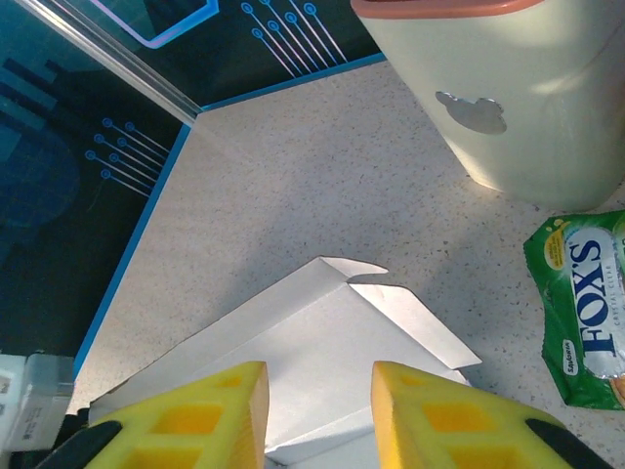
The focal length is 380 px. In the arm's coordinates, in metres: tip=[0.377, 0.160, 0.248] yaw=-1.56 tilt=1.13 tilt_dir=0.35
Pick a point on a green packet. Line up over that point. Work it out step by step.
Green packet: at (576, 253)
Spot straight below the gripper: (522, 440)
Gap right in the image ≈ 0.069 m
Gap up in the image ≈ 0.110 m
Image right, in the arm's axes = (cos(yaw), sin(yaw)) = (cos(-1.56), sin(-1.56)) = (0.011, -1.000)
Image up, in the arm's axes = (-sin(yaw), cos(yaw)) = (1.000, 0.011)
Move = gap right × image right + gap up × image up = 0.069 × (0.011, -1.000) + 0.110 × (1.000, 0.011) = (0.111, -0.068) m
New position = tip + move = (0.377, 0.160) + (0.111, -0.068) = (0.488, 0.092) m
Distance to move = √(0.111² + (-0.068)²) = 0.130 m
Lined up before moving (within 0.02 m)? 0.130 ≥ 0.02, so no
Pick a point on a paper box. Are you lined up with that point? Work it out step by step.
Paper box: at (319, 327)
Spot straight below the gripper: (522, 440)
Gap right in the image ≈ -0.067 m
Gap up in the image ≈ 0.054 m
Image right, in the arm's axes = (cos(yaw), sin(yaw)) = (cos(-1.56), sin(-1.56)) = (0.011, -1.000)
Image up, in the arm's axes = (-sin(yaw), cos(yaw)) = (1.000, 0.011)
Move = gap right × image right + gap up × image up = -0.067 × (0.011, -1.000) + 0.054 × (1.000, 0.011) = (0.053, 0.068) m
New position = tip + move = (0.377, 0.160) + (0.053, 0.068) = (0.430, 0.228) m
Distance to move = √(0.053² + 0.068²) = 0.086 m
Lined up (within 0.02 m)? 0.086 ≥ 0.02, so no
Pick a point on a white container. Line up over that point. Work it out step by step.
White container: at (518, 80)
Spot straight below the gripper: (522, 440)
Gap right in the image ≈ 0.070 m
Gap up in the image ≈ 0.149 m
Image right, in the arm's axes = (cos(yaw), sin(yaw)) = (cos(-1.56), sin(-1.56)) = (0.011, -1.000)
Image up, in the arm's axes = (-sin(yaw), cos(yaw)) = (1.000, 0.011)
Move = gap right × image right + gap up × image up = 0.070 × (0.011, -1.000) + 0.149 × (1.000, 0.011) = (0.150, -0.068) m
New position = tip + move = (0.377, 0.160) + (0.150, -0.068) = (0.527, 0.092) m
Distance to move = √(0.150² + (-0.068)²) = 0.165 m
Lined up before moving (within 0.02 m)? 0.165 ≥ 0.02, so no
